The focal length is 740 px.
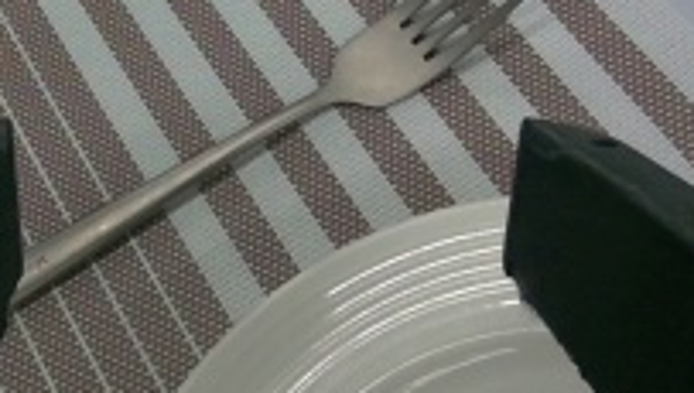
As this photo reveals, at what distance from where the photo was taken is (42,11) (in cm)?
21.9

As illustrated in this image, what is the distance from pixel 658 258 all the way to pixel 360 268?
0.105 meters

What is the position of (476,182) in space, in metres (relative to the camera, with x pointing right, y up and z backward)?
(0.034, 0.004, -0.215)

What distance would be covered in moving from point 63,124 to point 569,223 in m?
0.169

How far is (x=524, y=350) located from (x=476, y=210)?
3.4cm

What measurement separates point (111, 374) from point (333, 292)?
0.232ft

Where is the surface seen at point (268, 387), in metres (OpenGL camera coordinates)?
(-0.018, -0.041, -0.167)

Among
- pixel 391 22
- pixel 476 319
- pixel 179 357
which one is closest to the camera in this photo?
pixel 476 319

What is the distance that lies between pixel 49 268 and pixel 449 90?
0.124 meters

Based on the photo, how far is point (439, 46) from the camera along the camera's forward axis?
0.221m

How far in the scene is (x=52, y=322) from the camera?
199mm

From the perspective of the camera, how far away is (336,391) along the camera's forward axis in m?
0.172

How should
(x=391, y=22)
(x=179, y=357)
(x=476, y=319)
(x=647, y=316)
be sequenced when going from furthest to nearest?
(x=391, y=22)
(x=179, y=357)
(x=476, y=319)
(x=647, y=316)

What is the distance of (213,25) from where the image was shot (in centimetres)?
22.1

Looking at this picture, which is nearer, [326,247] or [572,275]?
[572,275]

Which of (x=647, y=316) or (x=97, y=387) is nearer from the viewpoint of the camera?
(x=647, y=316)

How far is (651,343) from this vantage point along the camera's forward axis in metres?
0.071

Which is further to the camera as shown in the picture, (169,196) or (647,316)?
(169,196)

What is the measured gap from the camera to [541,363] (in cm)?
18.5

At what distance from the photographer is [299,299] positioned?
168 millimetres

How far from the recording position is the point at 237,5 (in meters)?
0.222

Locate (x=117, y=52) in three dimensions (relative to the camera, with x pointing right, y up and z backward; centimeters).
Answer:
(-7.0, 4.4, -21.7)

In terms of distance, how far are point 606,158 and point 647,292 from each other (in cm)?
1.5
